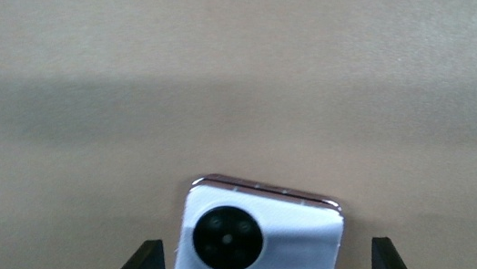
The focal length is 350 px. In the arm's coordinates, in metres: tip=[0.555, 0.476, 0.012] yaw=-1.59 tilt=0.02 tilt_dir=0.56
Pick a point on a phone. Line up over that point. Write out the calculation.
Phone: at (259, 244)
Where the gripper would land: (268, 244)
Offset right in the image ≈ -0.003 m
Offset up in the image ≈ 0.003 m
Image right, in the arm's axes = (cos(yaw), sin(yaw)) = (cos(-1.59), sin(-1.59)) = (-0.019, -1.000)
Image up, in the arm's axes = (-sin(yaw), cos(yaw)) = (1.000, -0.019)
Move = offset right × image right + offset up × image up = -0.003 × (-0.019, -1.000) + 0.003 × (1.000, -0.019) = (0.003, 0.003) m
Target = tip + move = (0.555, 0.476) + (0.003, 0.003) = (0.558, 0.479) m
Length of the move = √(0.003² + 0.003²) = 0.004 m
Lined up before the move (within 0.02 m)? 0.004 < 0.02, so yes
